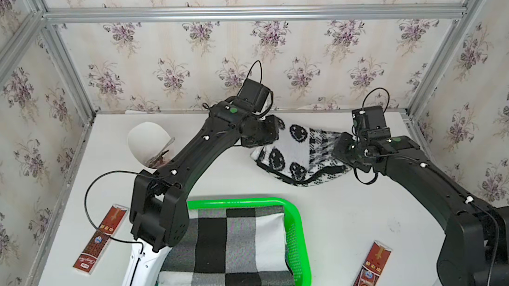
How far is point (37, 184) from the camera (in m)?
0.981
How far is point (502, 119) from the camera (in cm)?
88.1
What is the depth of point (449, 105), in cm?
108.1
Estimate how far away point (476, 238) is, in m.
0.459
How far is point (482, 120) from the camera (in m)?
0.940
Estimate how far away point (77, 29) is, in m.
1.012
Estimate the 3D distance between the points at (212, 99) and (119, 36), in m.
0.373
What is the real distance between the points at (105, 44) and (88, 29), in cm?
6.5
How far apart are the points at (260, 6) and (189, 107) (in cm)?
45.0
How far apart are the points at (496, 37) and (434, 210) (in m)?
0.638
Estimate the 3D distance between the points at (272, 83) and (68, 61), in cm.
66.7
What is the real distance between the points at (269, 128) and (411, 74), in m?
0.641
